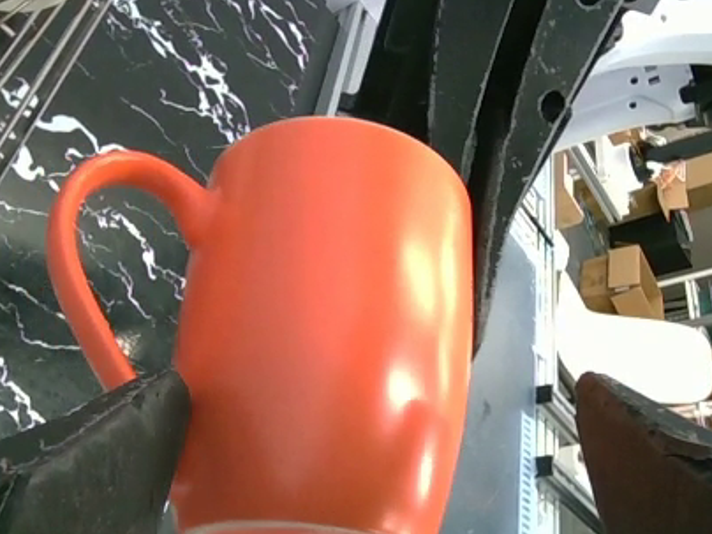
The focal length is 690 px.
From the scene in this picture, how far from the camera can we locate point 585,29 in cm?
19.7

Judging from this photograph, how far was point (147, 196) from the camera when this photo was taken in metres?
0.512

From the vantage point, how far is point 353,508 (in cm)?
14.1

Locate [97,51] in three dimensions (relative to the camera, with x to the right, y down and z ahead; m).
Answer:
(-0.188, -0.157, 0.513)

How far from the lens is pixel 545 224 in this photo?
1.216 m

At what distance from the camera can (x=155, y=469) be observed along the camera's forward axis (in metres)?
0.135

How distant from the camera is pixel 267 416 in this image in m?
0.145

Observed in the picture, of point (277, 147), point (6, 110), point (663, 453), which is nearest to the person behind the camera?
point (663, 453)

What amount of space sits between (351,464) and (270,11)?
0.646 metres

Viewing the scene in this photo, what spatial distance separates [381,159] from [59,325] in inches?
12.59

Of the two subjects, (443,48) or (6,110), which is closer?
(443,48)

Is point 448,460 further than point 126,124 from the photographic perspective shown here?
No

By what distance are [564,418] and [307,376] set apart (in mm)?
927

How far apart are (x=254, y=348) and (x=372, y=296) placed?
0.095 ft

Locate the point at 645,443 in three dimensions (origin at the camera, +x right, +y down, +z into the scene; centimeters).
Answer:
(4.6, 2.8, 10.7)

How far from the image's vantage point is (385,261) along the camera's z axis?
0.534 feet

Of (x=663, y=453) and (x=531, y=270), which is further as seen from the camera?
(x=531, y=270)

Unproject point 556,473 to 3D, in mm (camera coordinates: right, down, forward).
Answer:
(271, 280, 910)

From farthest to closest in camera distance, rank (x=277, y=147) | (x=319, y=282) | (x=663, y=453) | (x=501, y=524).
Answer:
1. (x=501, y=524)
2. (x=277, y=147)
3. (x=319, y=282)
4. (x=663, y=453)

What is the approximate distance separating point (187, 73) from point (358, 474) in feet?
1.667

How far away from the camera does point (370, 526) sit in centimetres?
14.2

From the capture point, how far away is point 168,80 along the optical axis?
0.564 m

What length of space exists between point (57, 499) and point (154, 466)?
0.040 metres
